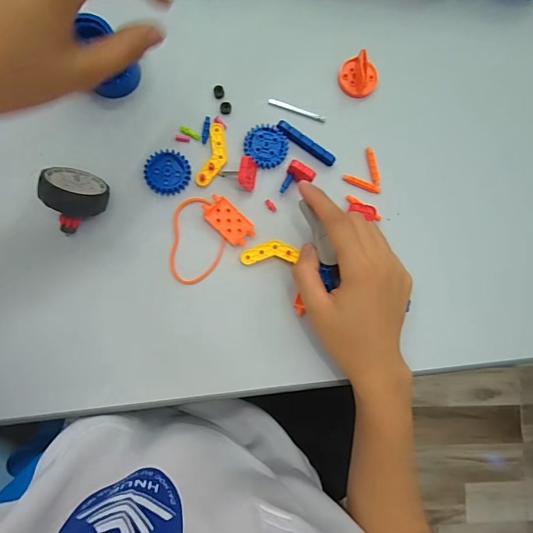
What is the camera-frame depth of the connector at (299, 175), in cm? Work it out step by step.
Opposite edges: (294, 159), (282, 193)
True size across the view ≈ 3.2 cm
Apparent size = sqrt((294 - 282)^2 + (193 - 159)^2) = 36 px
Focal length ≈ 360 px
Distance = focal length * true size / apparent size = 360 * 3.2 / 36 = 32.0 cm
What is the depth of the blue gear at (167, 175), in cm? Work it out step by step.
Opposite edges: (143, 172), (191, 172)
True size across the view ≈ 4.2 cm
Apparent size = 191 - 143 = 48 px
Distance = focal length * true size / apparent size = 360 * 4.2 / 48 = 31.5 cm
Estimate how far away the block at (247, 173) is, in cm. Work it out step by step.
Opposite edges: (249, 156), (244, 190)
True size across the view ≈ 3.0 cm
Apparent size = sqrt((249 - 244)^2 + (190 - 156)^2) = 34 px
Distance = focal length * true size / apparent size = 360 * 3.0 / 34 = 31.8 cm
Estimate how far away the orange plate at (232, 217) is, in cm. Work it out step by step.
Opposite edges: (212, 196), (253, 236)
True size across the view ≈ 5.0 cm
Apparent size = sqrt((253 - 212)^2 + (236 - 196)^2) = 57 px
Distance = focal length * true size / apparent size = 360 * 5.0 / 57 = 31.6 cm
